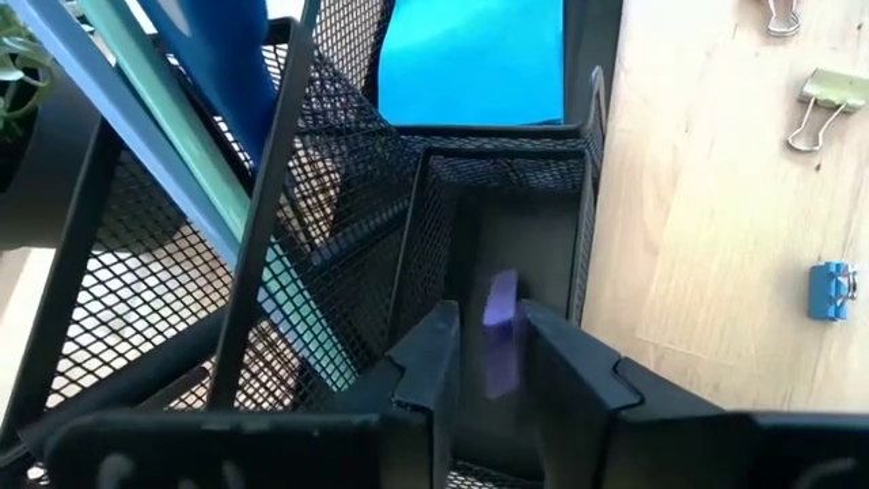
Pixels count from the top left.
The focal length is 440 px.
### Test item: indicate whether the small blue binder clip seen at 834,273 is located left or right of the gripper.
Right!

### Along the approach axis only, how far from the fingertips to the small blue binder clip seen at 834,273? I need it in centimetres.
1.5 cm in the pointing direction.

